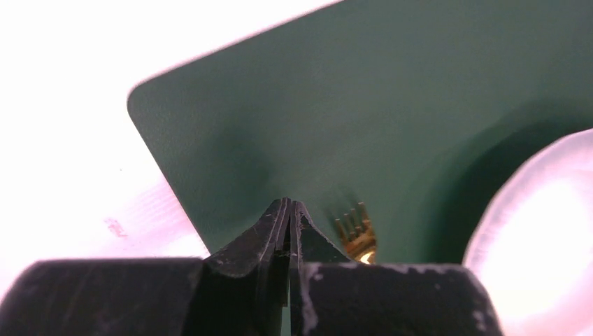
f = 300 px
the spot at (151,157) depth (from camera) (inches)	7
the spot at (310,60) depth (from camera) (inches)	7
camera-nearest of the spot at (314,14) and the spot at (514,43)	spot at (314,14)
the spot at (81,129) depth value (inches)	6
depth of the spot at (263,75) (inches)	7
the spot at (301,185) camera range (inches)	8
